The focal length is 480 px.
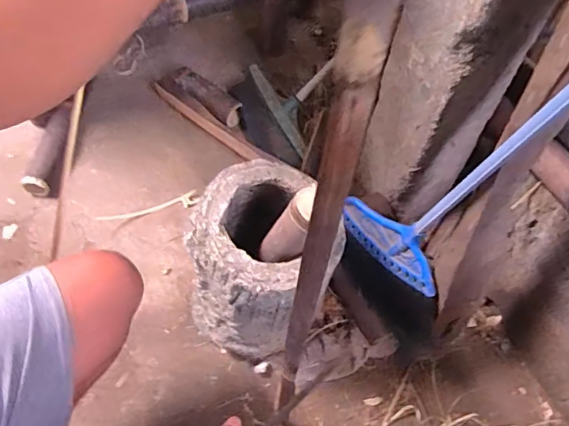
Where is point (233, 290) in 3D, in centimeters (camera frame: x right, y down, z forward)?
(-7.6, 11.5, 71.7)

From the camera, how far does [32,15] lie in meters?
0.244

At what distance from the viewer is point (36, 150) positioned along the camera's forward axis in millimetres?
1194

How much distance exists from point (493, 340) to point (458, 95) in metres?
0.547

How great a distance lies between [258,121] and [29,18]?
100.9 cm

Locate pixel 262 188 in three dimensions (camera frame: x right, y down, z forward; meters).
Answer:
(-0.036, -0.041, 0.792)

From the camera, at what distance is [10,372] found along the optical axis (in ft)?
1.764

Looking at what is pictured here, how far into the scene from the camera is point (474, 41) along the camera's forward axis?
716 mm

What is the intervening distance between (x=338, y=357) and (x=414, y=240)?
0.302 m

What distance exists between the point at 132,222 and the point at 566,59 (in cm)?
88.5

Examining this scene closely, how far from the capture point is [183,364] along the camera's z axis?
0.957 meters

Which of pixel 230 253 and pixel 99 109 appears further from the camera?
pixel 99 109

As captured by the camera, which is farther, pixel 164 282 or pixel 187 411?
pixel 164 282

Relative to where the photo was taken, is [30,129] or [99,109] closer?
[30,129]

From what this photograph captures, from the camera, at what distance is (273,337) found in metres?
0.887

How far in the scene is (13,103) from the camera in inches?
11.74

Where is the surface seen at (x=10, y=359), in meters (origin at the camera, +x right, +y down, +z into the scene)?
(-0.314, 0.168, 0.539)

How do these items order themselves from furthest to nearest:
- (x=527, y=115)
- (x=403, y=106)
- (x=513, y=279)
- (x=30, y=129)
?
1. (x=30, y=129)
2. (x=513, y=279)
3. (x=403, y=106)
4. (x=527, y=115)

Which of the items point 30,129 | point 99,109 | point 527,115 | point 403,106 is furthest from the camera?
point 99,109

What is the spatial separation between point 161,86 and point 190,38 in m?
0.206

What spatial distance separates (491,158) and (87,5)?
565mm

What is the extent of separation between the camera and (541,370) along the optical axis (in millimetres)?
976

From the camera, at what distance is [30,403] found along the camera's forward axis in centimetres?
54.7
